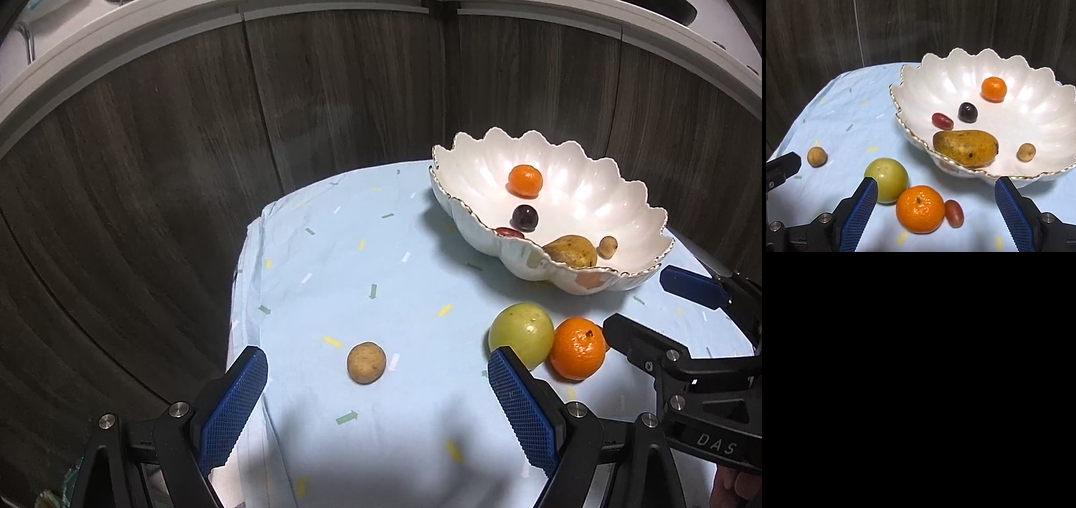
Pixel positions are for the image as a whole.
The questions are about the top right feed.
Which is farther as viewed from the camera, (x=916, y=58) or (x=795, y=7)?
(x=916, y=58)

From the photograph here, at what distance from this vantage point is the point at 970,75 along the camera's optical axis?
334mm

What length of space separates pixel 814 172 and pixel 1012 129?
285 mm

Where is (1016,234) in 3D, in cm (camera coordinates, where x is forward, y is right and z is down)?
(7.3, 4.6, 5.3)

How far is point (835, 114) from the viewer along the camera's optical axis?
305 mm

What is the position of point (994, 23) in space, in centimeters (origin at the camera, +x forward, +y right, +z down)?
(54.6, 24.4, -35.2)

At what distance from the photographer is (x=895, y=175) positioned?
0.584ft

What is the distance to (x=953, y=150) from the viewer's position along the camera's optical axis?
186mm

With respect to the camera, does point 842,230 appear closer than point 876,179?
Yes

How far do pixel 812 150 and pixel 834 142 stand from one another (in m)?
0.043

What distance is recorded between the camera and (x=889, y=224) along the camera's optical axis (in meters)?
0.172

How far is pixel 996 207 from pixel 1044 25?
471mm

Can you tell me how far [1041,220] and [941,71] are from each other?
0.294 m

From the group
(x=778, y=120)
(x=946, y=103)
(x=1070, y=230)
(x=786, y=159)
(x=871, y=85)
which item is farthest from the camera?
(x=778, y=120)

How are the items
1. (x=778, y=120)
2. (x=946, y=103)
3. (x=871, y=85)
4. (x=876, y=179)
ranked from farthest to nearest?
(x=778, y=120), (x=871, y=85), (x=946, y=103), (x=876, y=179)

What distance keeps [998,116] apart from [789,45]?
0.499m

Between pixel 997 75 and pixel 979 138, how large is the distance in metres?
0.188

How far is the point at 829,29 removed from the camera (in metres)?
0.389

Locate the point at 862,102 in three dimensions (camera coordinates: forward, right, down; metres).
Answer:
(0.329, -0.104, -0.041)

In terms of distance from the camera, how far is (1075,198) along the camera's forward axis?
16.3 cm

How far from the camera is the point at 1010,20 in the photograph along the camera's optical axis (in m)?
0.479

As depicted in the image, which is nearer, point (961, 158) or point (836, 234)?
point (836, 234)

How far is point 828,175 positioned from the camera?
217 millimetres
